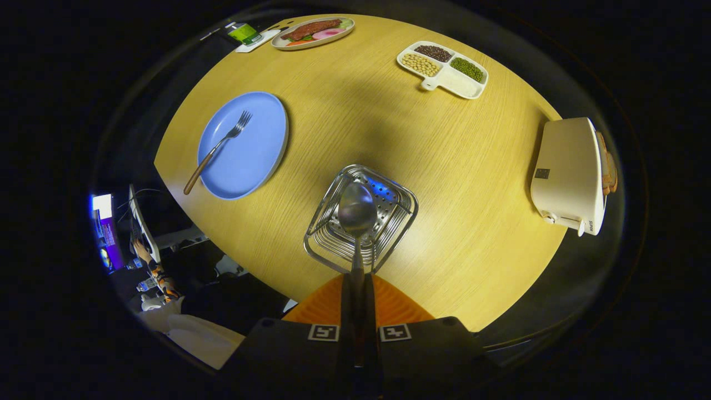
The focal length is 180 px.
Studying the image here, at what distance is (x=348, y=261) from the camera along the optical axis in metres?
0.262

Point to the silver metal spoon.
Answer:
(357,214)

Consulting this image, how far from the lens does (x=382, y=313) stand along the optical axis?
8.4 centimetres

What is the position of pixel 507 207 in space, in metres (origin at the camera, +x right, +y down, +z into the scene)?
(0.249, 0.000, 0.234)

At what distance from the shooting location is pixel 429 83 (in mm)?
200

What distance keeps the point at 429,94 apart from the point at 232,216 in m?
0.411

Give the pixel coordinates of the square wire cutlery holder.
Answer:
(389, 222)

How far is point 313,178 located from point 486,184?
26.3cm

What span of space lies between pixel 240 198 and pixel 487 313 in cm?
55.9

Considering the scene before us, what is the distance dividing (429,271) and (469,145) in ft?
0.768

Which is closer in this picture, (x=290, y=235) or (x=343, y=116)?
(x=343, y=116)

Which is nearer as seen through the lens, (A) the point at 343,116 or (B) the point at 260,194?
(A) the point at 343,116

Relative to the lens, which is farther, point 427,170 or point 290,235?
point 290,235

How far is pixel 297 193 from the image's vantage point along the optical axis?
9.98 inches

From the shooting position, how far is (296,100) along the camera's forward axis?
0.235 meters

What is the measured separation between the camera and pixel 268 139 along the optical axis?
0.793ft

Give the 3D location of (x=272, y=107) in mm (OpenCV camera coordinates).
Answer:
(-143, -187, 228)

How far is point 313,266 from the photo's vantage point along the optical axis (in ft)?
0.881

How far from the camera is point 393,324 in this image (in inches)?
2.82
